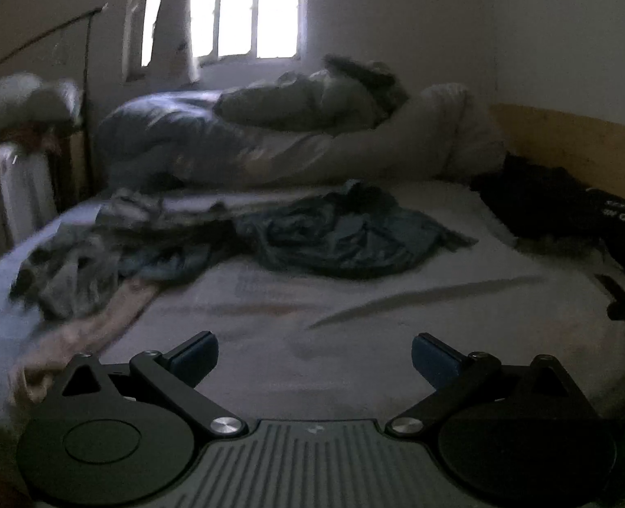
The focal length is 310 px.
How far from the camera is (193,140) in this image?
825 millimetres

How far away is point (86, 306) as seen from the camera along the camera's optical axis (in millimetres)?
319

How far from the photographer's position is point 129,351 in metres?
0.27

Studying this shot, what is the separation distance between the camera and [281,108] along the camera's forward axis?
89.0cm

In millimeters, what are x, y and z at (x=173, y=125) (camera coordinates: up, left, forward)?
(404, 436, 824)

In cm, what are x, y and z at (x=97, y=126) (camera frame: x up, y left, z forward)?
(65.3, 108.6, 115.3)

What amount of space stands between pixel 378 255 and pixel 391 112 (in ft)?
2.25

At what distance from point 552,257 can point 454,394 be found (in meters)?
0.61

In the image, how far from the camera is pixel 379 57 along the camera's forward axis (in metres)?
1.28

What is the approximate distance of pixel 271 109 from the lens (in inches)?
34.83

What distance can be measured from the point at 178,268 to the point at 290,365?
0.22 metres

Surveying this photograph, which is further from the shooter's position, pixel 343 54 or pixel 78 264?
pixel 343 54

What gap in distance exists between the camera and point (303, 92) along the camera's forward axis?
89.3 centimetres

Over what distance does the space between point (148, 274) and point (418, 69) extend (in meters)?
1.56

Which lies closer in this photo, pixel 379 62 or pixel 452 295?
pixel 452 295

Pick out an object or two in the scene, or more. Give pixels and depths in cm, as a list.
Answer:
- green shirt (349, 238): 49.8 cm
- tan cloth (83, 336): 26.9 cm
- bed (349, 332): 31.5 cm

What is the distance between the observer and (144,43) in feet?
3.73

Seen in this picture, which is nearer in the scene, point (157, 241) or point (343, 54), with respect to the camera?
point (157, 241)
